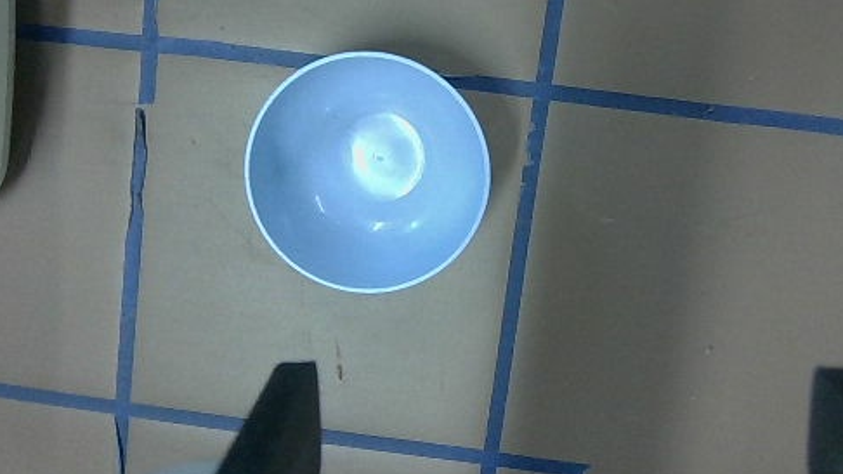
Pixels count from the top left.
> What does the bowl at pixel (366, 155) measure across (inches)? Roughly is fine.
5 inches.
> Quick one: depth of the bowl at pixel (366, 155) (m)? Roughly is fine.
0.49 metres.
